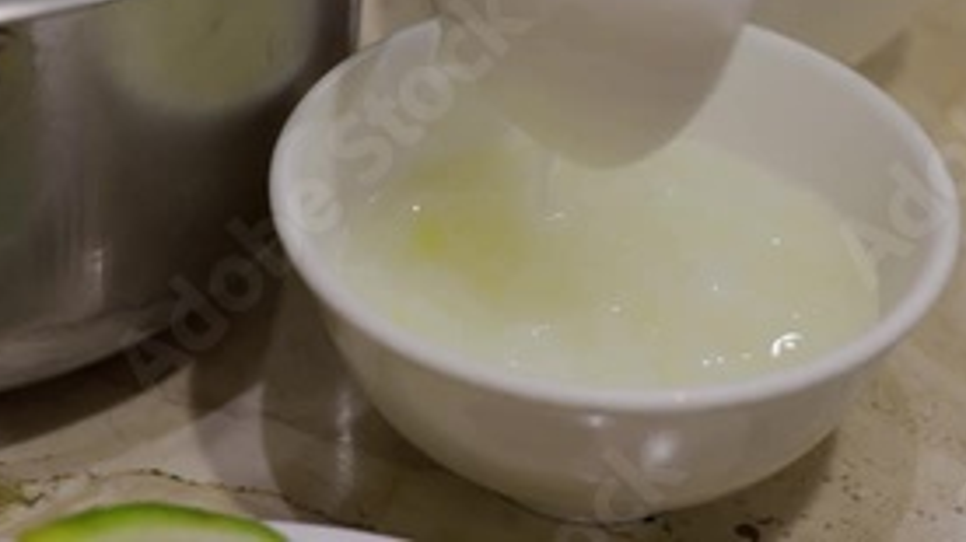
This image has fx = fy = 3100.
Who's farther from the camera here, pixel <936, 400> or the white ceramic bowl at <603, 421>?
pixel <936, 400>

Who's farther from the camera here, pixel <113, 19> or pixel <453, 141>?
pixel <453, 141>

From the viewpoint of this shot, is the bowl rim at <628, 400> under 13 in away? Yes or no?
no

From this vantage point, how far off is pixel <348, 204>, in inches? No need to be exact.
approximately 22 in

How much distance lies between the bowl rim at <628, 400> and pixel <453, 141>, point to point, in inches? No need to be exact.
approximately 4 in

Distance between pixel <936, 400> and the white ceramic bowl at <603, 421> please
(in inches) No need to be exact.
approximately 4 in

